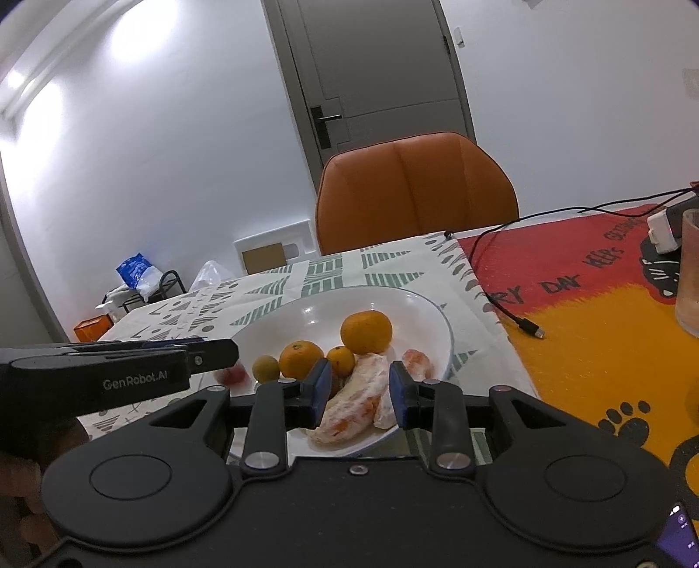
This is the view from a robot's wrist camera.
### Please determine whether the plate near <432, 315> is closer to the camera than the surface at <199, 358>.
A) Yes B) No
B

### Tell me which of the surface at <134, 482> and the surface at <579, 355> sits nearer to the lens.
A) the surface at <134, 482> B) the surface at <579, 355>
A

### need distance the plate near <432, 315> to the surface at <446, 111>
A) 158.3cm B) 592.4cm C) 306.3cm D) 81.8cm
A

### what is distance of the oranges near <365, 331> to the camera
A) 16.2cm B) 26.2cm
B

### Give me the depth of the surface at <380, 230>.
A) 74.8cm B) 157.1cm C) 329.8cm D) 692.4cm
A

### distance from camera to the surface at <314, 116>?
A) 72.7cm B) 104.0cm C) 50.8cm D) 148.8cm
D

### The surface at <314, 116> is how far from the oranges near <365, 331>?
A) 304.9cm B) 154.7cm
B

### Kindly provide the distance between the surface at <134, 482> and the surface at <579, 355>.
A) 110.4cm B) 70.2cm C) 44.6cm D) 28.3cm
D

